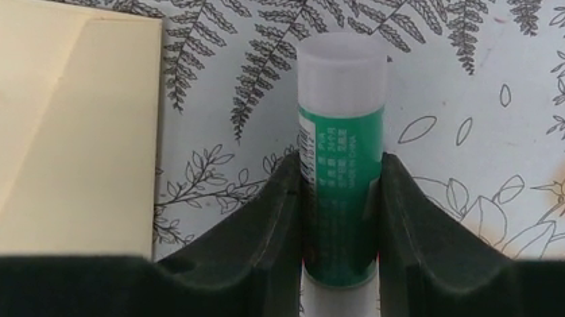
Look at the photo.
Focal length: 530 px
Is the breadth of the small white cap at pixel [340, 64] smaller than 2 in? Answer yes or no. Yes.
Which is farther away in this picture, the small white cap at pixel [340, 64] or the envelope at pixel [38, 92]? envelope
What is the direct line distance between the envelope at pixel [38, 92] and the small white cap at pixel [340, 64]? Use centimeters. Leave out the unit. 9.1
